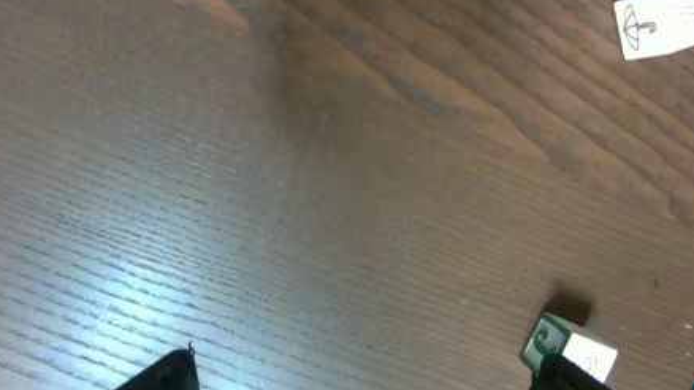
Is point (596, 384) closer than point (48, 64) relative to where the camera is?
Yes

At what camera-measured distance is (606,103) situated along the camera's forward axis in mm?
265

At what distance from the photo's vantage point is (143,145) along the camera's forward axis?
0.753 feet

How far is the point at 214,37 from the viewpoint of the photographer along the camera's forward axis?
0.750 ft

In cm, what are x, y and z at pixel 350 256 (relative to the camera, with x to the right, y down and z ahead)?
(0.2, 3.0, 25.2)

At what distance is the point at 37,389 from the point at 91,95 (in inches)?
5.29

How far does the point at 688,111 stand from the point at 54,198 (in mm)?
322

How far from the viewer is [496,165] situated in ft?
0.850

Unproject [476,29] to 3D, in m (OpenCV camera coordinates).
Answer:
(0.063, -0.080, 0.248)

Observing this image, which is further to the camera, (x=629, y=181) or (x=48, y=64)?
(x=629, y=181)

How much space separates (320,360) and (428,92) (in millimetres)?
142

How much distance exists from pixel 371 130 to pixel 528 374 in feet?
0.526

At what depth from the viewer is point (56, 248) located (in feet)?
0.751

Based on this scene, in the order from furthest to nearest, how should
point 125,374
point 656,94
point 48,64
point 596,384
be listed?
point 656,94 > point 125,374 > point 48,64 > point 596,384

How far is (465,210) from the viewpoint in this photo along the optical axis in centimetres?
25.9

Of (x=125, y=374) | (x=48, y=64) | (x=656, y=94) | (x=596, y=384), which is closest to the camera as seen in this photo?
(x=596, y=384)

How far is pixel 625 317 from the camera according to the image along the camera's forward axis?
285 millimetres

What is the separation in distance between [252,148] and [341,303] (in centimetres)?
8.7

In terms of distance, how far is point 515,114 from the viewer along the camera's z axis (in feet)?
0.844

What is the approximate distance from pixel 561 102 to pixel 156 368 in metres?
0.239

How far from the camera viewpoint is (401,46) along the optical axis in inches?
9.57

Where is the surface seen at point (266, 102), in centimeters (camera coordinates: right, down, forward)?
(-3.6, -4.2, 23.6)

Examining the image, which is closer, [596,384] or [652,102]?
[596,384]
